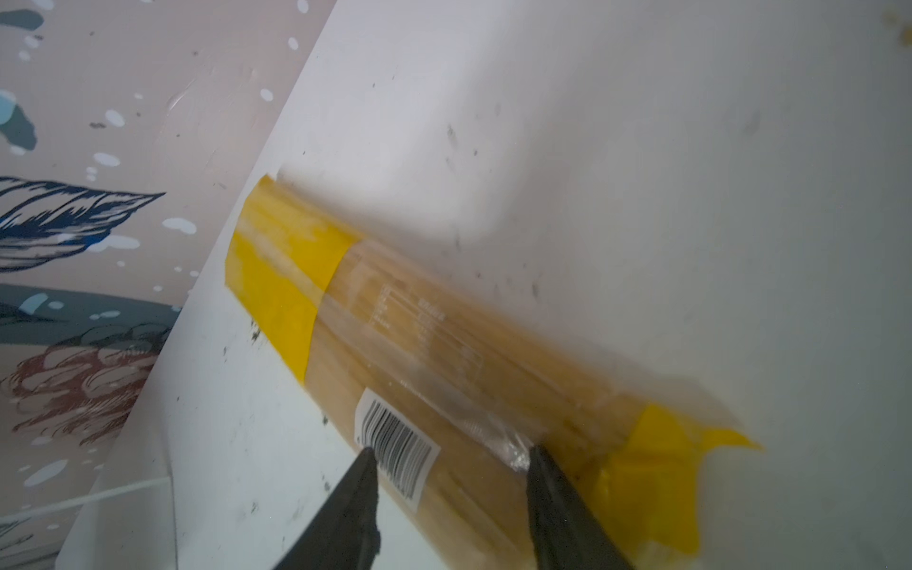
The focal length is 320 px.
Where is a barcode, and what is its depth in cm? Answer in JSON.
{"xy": [406, 452], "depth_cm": 11.0}
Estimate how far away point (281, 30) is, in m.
0.277
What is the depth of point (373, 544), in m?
0.092
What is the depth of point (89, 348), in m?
0.387
